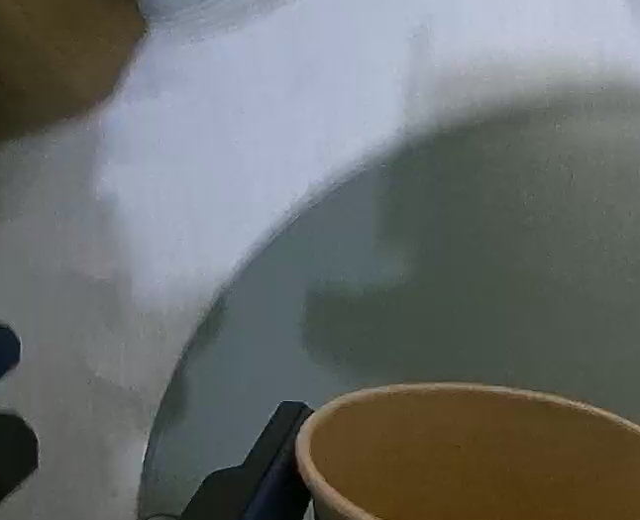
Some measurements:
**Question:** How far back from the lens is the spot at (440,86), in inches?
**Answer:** Around 9.8 in.

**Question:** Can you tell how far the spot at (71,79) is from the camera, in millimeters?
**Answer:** 379 mm or so.

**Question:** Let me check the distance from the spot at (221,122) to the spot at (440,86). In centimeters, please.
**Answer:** I get 12.3 cm.

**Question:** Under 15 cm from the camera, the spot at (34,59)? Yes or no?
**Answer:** No

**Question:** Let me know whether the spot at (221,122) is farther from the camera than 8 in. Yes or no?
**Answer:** Yes

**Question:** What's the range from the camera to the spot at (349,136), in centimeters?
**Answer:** It's 26.1 cm away.

